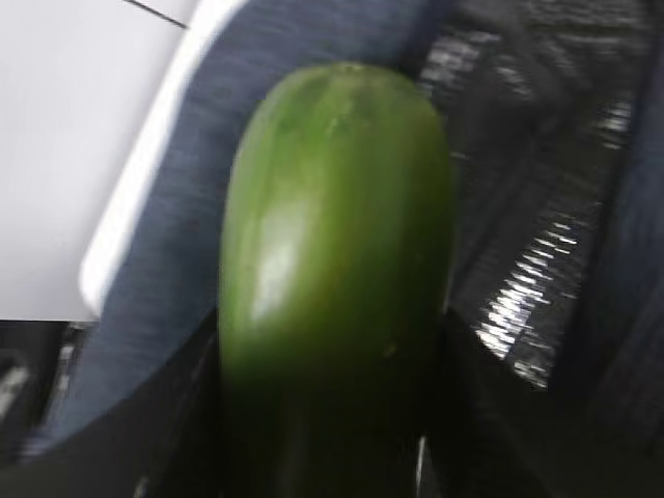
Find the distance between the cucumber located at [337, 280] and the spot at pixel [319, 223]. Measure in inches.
0.4 inches

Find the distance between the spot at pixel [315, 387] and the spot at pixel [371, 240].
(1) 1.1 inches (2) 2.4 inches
1

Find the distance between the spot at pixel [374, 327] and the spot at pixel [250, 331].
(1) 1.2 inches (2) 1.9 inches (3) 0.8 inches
3

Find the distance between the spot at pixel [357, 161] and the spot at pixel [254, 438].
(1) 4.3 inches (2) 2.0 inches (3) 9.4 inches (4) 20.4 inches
2

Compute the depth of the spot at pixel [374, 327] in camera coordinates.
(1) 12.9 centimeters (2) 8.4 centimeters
2

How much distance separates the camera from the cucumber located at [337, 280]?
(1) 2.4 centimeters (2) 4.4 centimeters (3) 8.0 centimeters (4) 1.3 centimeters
3

